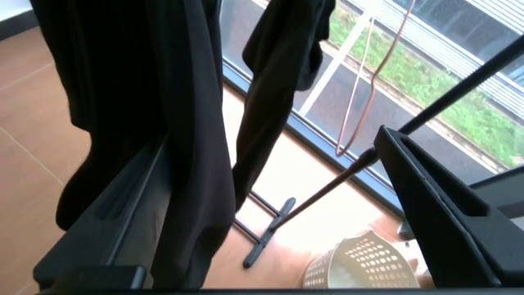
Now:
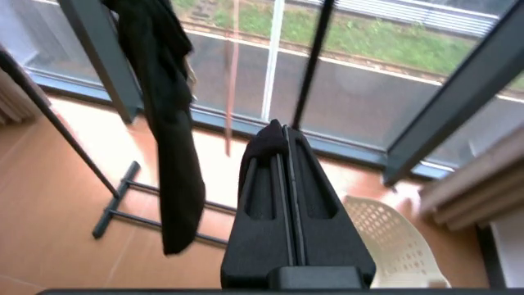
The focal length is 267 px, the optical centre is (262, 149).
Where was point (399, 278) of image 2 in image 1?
out of view
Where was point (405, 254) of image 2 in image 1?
out of view
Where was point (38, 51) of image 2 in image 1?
out of view
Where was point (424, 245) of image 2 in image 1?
out of view
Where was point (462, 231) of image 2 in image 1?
out of view
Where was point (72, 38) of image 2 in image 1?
out of view
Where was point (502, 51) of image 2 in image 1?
out of view
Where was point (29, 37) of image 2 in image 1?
out of view
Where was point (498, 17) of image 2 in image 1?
out of view
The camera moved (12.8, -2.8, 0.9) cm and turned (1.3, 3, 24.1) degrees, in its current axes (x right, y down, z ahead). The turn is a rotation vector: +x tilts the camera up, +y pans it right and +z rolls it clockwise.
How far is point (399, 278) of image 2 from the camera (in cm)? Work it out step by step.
Match in image 1: out of view, so can't triangulate
Estimated depth ≈ 116.8 cm
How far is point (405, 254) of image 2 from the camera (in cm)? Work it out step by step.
Match in image 1: out of view, so can't triangulate
Estimated depth ≈ 115.2 cm
